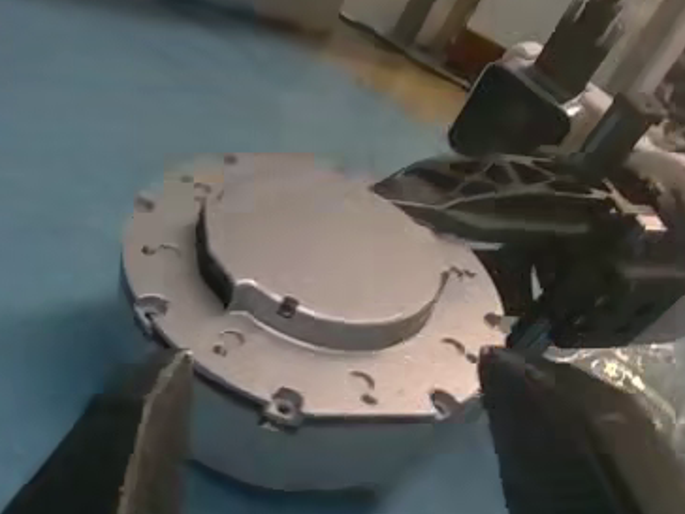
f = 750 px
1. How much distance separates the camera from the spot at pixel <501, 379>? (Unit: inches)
4.0 inches.
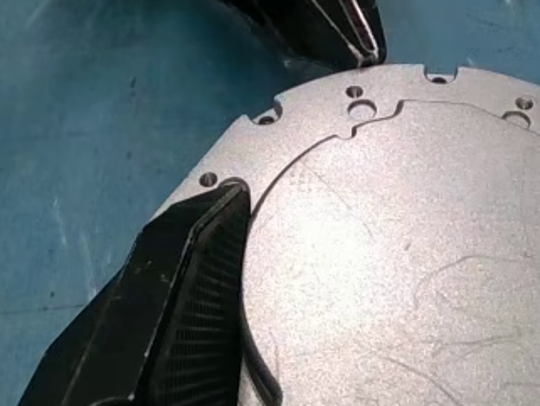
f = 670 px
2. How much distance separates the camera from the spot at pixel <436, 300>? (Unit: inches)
3.4 inches.
